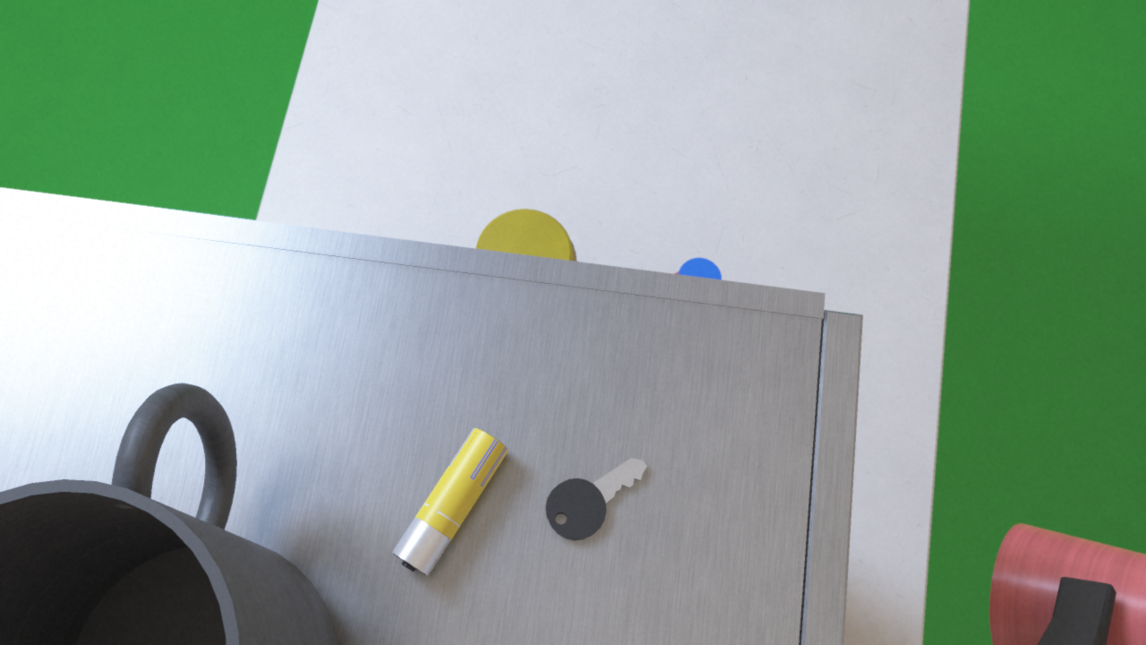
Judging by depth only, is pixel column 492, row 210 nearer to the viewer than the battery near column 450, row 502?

No.

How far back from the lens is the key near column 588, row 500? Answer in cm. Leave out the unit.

37.5

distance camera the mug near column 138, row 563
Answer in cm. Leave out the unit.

36.6

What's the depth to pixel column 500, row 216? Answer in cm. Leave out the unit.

78.5

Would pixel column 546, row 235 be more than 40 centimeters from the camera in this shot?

Yes.

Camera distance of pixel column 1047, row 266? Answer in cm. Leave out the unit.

183.0

